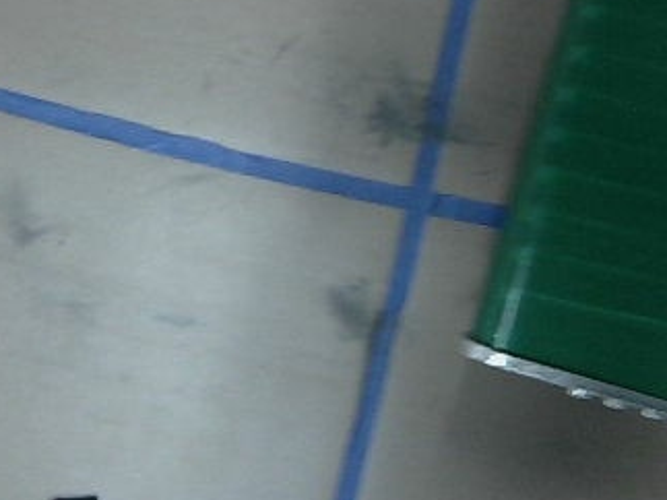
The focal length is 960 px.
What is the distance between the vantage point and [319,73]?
1.335 feet

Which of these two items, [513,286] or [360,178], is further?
[360,178]

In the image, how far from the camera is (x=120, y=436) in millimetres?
434

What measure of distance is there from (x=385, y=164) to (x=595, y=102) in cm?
10.3

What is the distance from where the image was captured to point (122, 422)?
17.05 inches

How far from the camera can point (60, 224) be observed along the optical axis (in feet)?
1.372

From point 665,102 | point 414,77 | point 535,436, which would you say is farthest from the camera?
point 535,436

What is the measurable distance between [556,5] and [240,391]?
0.713 feet

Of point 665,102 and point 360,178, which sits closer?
point 665,102

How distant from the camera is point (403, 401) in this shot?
1.414 ft

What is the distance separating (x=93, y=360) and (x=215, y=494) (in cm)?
8.1

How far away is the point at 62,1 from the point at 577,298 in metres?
0.245

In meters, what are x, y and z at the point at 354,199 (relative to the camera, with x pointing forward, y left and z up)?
(0.416, -0.009, 0.022)

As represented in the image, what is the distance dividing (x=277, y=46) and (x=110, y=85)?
75mm

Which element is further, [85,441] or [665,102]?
[85,441]

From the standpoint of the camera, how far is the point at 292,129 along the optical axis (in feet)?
1.349

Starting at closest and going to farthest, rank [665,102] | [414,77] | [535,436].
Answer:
1. [665,102]
2. [414,77]
3. [535,436]

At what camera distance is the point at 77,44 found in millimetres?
405

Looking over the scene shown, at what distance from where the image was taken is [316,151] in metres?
0.413

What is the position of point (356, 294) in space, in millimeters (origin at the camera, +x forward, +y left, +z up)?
(423, -10, -19)

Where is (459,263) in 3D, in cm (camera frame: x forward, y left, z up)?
(42.0, -5.5, -0.6)

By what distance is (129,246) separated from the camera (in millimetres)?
420

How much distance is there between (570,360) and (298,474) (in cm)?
14.5
